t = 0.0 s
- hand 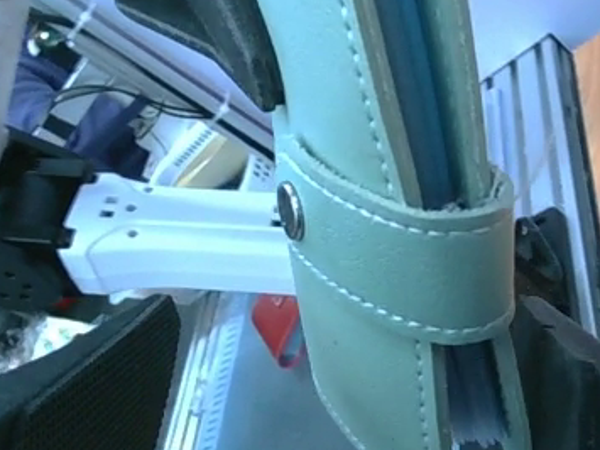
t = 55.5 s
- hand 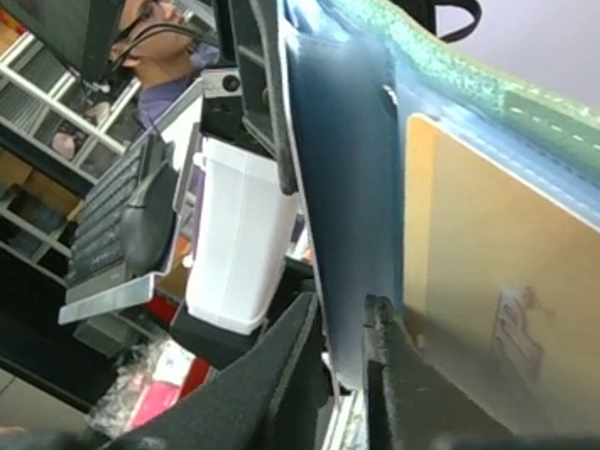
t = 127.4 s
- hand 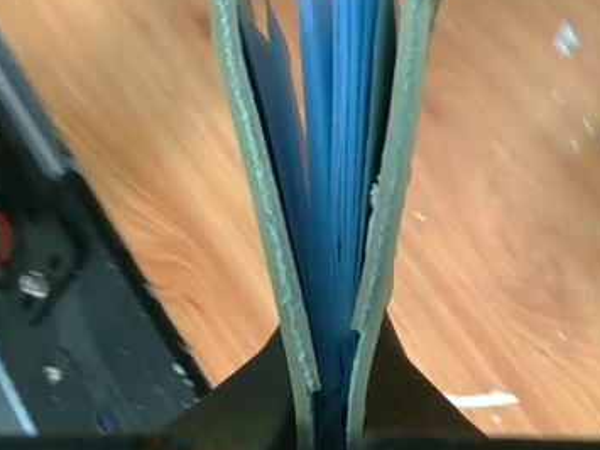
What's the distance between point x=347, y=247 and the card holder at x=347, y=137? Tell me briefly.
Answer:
Close to 13 mm.
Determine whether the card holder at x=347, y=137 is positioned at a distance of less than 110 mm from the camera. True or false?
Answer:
true
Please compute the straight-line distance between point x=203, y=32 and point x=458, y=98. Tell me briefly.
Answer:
Roughly 139 mm in a straight line.
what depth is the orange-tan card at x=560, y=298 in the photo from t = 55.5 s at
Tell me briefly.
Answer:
Somewhere near 101 mm.
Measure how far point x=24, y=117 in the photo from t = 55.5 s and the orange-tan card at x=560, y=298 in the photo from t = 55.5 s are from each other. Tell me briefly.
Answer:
Around 4609 mm, point to point.
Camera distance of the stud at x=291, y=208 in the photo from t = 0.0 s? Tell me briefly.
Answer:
Looks like 117 mm.
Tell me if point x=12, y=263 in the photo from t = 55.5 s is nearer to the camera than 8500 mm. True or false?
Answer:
true
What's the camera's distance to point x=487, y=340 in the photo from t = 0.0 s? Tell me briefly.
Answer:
I'd estimate 110 mm.
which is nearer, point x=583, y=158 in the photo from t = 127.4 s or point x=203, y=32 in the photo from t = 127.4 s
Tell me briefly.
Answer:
The nearer one is point x=583, y=158 in the photo from t = 127.4 s.
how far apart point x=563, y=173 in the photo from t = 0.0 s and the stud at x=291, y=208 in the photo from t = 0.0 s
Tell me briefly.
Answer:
Straight line: 488 mm.
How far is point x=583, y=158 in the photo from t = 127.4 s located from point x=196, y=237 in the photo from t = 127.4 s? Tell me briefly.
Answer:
~188 mm
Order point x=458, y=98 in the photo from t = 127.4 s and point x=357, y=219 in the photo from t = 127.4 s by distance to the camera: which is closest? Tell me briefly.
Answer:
Point x=357, y=219 in the photo from t = 127.4 s, it seems.
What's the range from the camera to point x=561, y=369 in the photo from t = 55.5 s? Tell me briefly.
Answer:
Looks like 110 mm.
